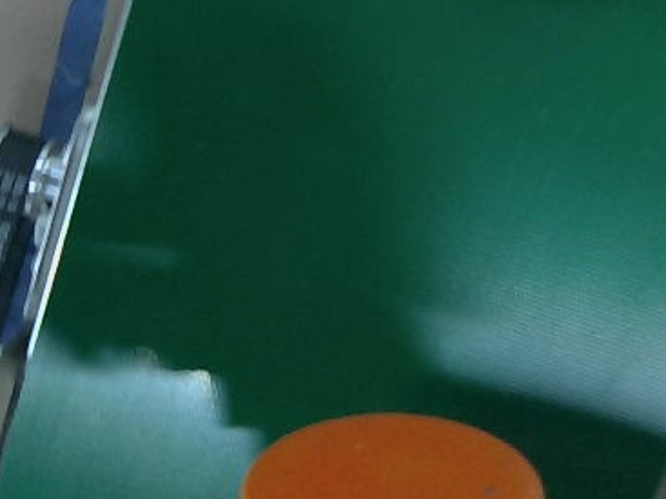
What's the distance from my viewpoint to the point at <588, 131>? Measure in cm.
17.4
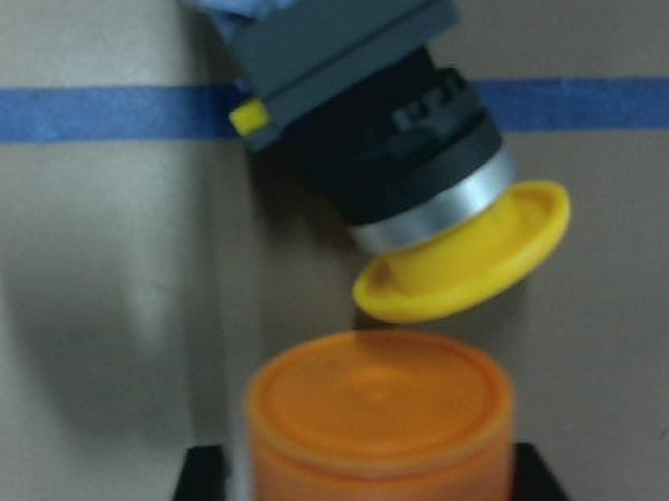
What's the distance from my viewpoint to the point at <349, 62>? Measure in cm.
10.6
